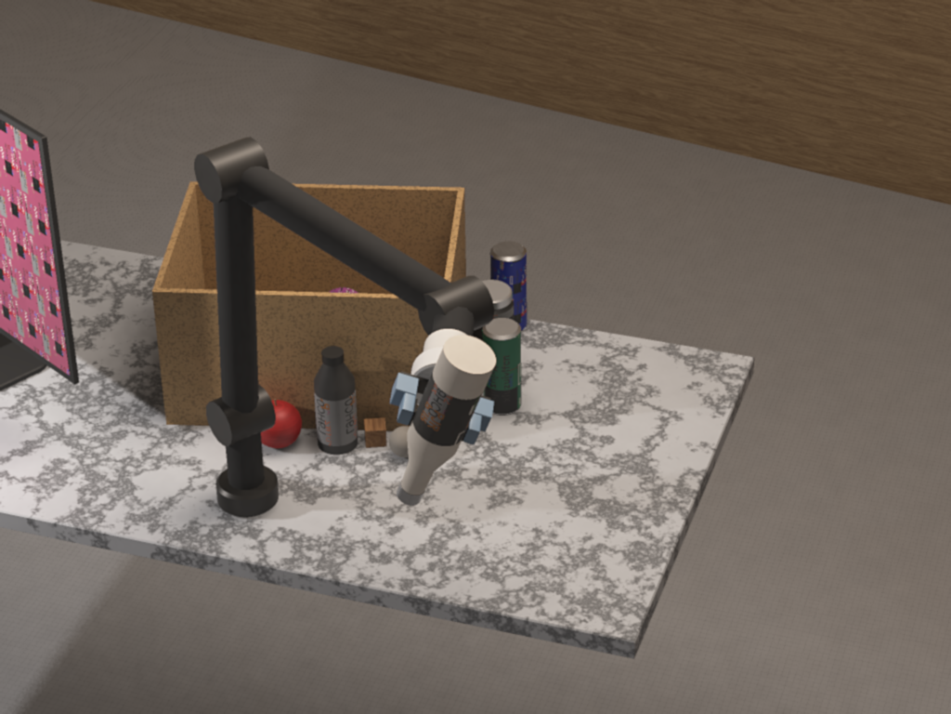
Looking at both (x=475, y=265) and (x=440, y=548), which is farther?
(x=475, y=265)

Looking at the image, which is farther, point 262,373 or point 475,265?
point 475,265

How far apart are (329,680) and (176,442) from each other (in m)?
1.107

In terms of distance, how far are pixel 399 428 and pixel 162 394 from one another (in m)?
0.376

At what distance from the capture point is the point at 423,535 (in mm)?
3046

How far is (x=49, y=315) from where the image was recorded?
3.129 meters

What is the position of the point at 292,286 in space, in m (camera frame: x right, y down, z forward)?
(-0.273, -0.104, 3.465)

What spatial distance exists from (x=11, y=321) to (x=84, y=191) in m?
2.538

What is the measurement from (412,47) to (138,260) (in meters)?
2.632

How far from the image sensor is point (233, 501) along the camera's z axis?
3.067 meters

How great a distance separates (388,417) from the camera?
3.227 m

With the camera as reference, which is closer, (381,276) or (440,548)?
(381,276)

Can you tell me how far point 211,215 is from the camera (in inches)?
134.08

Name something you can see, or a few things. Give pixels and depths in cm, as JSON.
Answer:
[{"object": "can", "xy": [506, 365], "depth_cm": 321.6}, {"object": "block", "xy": [375, 432], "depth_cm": 319.4}]

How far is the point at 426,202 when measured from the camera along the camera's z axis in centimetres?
336.8

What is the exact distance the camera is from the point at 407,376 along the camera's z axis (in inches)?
103.97

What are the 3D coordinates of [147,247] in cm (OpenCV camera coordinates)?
(-77.4, -25.7, 548.9)

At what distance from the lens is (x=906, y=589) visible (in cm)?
440.7
